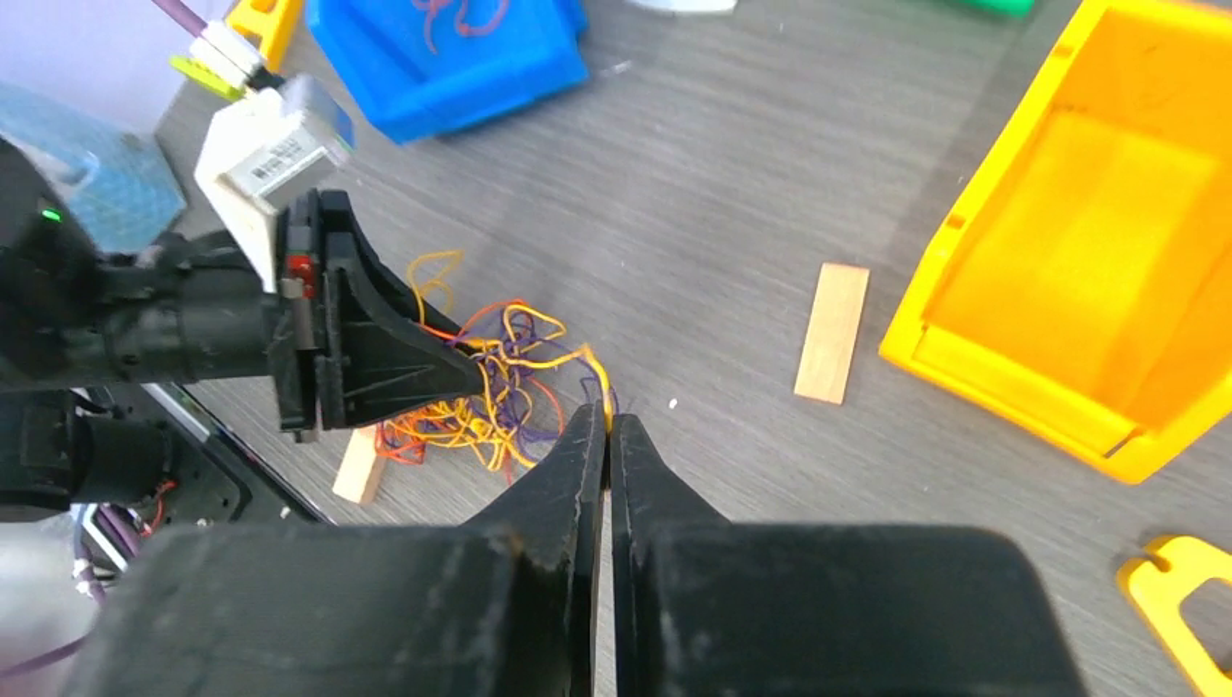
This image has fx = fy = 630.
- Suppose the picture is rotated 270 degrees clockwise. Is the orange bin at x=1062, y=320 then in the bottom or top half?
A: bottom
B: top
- B
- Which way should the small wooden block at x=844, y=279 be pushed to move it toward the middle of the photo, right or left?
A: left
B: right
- A
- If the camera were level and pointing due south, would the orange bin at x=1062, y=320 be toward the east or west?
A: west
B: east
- A
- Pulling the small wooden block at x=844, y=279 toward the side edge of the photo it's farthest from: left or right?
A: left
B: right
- A
